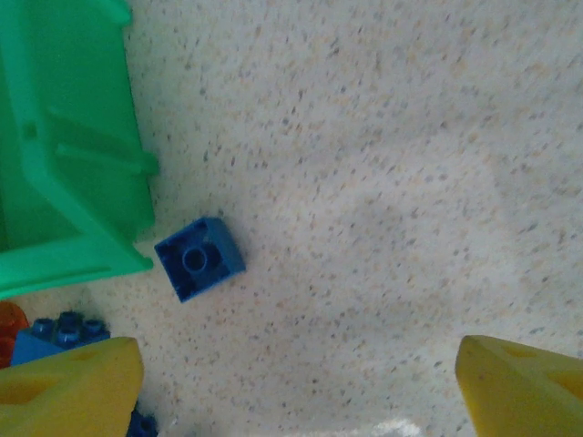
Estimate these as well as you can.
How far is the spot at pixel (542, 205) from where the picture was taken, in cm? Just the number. 15.9
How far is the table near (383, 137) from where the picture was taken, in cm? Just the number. 17.5
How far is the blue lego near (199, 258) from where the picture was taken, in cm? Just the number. 17.7
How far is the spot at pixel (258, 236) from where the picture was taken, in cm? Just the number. 18.8
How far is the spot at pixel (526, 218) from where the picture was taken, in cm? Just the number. 16.1
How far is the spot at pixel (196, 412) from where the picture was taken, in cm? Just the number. 19.4
